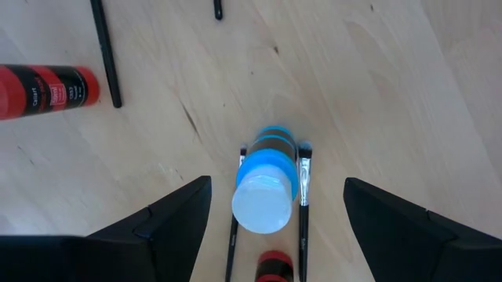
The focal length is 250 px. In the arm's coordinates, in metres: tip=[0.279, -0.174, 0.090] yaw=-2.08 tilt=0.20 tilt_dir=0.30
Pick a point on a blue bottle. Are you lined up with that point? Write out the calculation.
Blue bottle: at (263, 199)
Spot straight below the gripper: (276, 187)
Offset right in the picture ≈ -0.006 m
Offset up in the picture ≈ -0.006 m
Picture right, in the arm's axes = (cos(yaw), sin(yaw)) = (cos(-2.08), sin(-2.08)) = (-0.487, -0.873)
Picture up, in the arm's axes = (-sin(yaw), cos(yaw)) = (0.873, -0.487)
Move = offset right × picture right + offset up × picture up = -0.006 × (-0.487, -0.873) + (-0.006) × (0.873, -0.487) = (-0.002, 0.008) m
Goal = tip + move = (0.279, -0.174) + (-0.002, 0.008) = (0.277, -0.166) m
Distance to move = √((-0.002)² + 0.008²) = 0.008 m
Lined up (within 0.02 m)? 0.008 < 0.02, so yes
